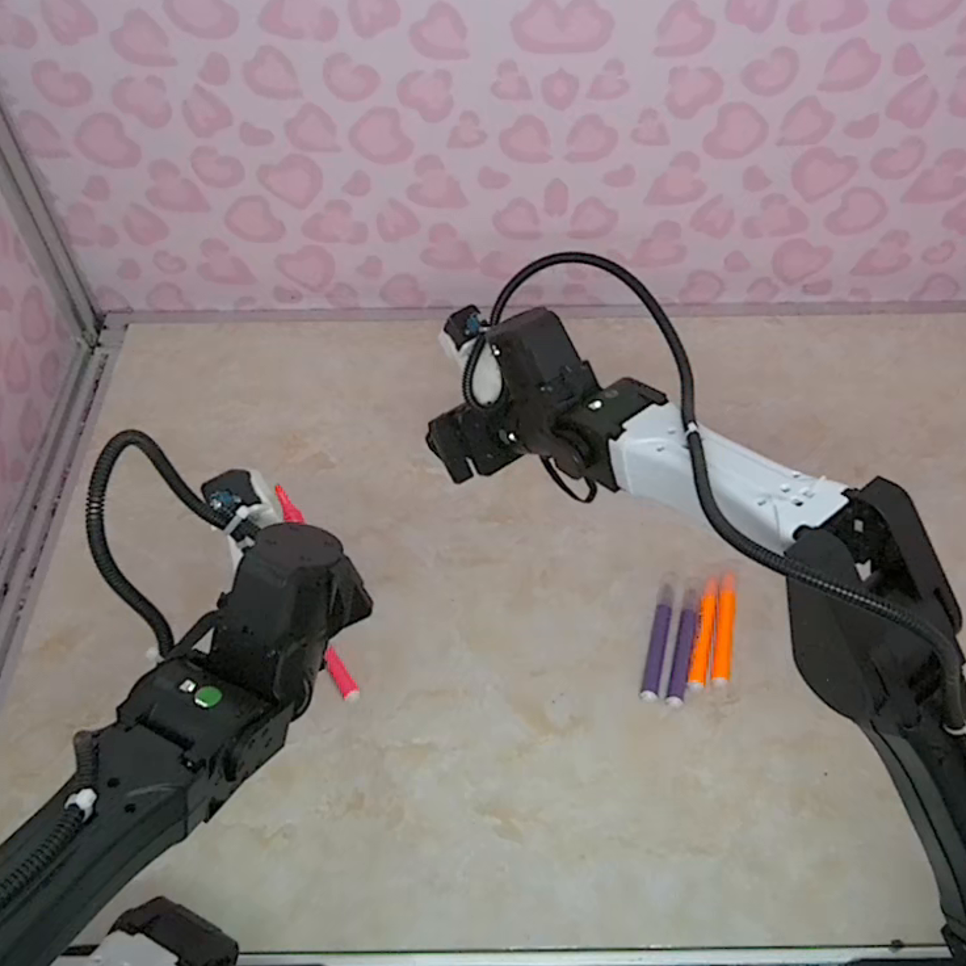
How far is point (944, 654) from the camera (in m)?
0.621
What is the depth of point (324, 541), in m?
0.642
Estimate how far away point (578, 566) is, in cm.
101.2
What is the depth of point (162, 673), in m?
0.591
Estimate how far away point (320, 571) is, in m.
0.618
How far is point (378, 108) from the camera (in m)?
1.053
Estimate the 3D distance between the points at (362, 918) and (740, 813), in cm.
33.1
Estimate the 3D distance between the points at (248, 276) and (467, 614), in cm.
52.4
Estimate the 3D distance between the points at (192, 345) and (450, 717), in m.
0.580
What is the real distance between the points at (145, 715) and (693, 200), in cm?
82.7
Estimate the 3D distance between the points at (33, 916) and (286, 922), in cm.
39.4
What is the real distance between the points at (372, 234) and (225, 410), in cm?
27.0
